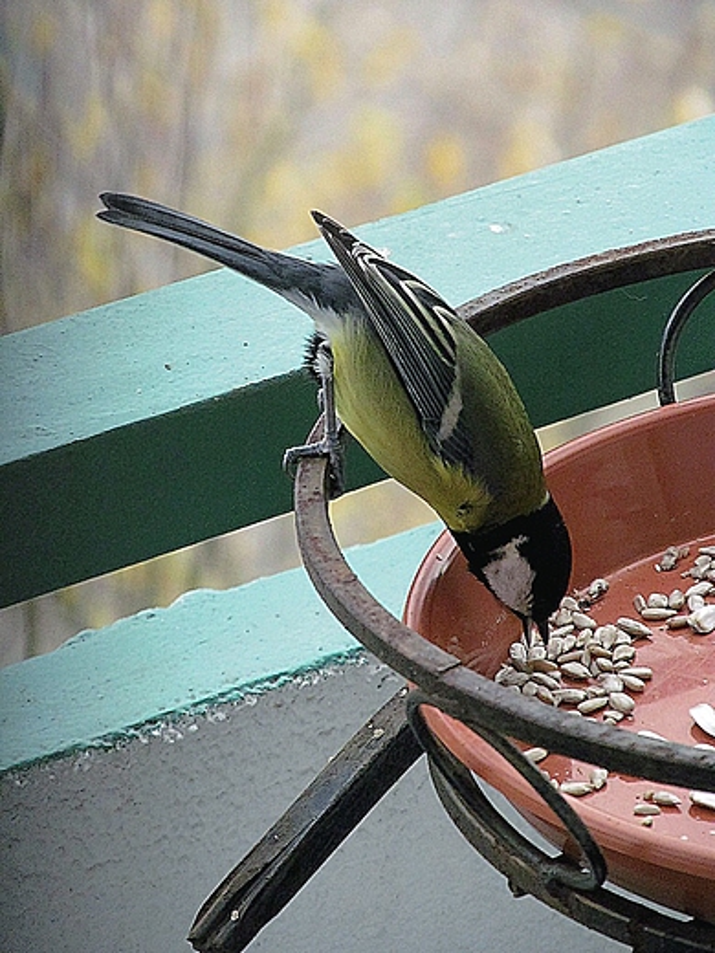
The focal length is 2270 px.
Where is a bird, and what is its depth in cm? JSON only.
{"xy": [409, 398], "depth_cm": 49.8}
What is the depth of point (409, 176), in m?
0.684
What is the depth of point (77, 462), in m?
0.506
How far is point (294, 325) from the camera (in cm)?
54.8
